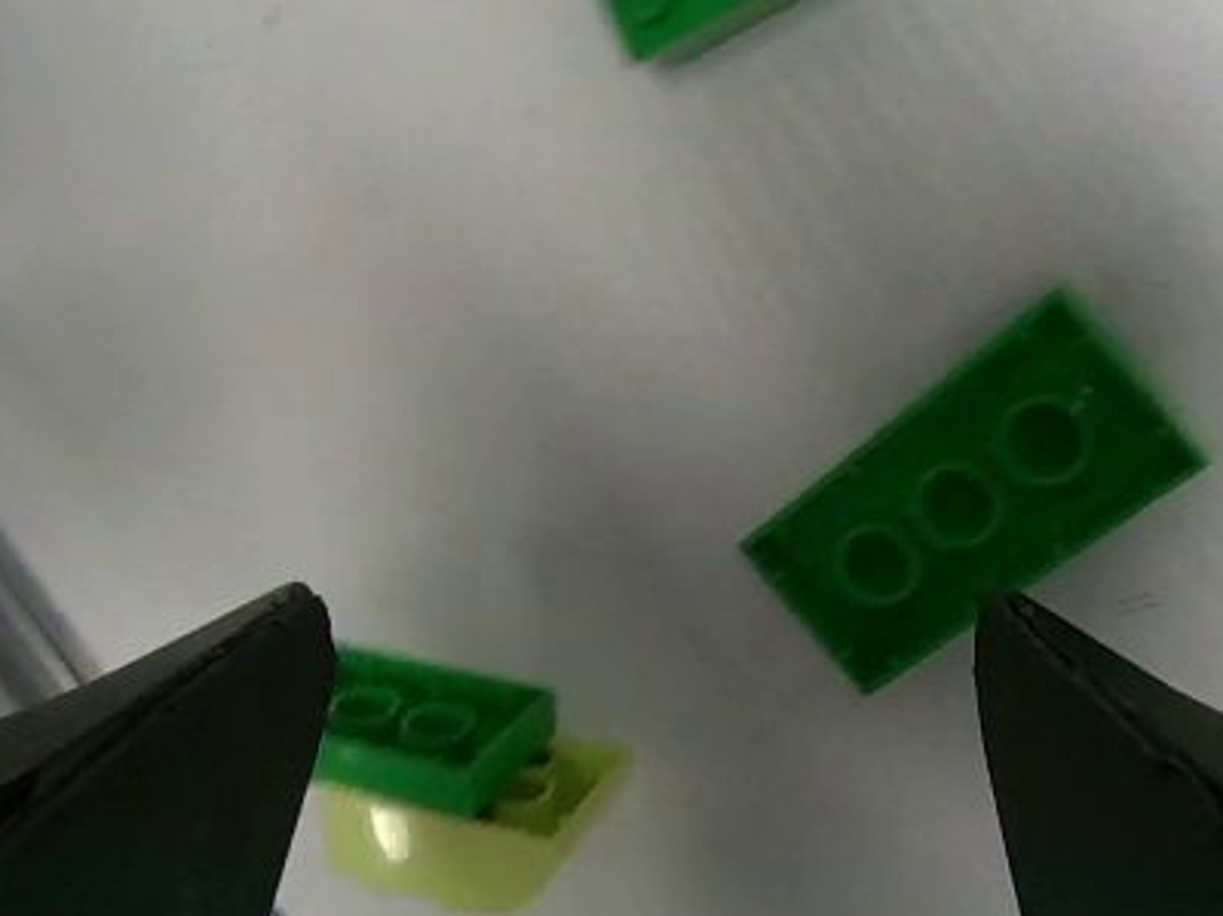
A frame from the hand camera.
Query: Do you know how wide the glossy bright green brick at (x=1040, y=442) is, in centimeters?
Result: 3.1 cm
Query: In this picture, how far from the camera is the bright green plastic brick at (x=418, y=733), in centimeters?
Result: 22.1 cm
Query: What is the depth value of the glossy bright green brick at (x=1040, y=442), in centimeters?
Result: 17.0 cm
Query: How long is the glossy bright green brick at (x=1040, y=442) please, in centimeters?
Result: 6.2 cm
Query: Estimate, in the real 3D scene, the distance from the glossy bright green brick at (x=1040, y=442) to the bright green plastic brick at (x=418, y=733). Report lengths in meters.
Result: 0.124 m
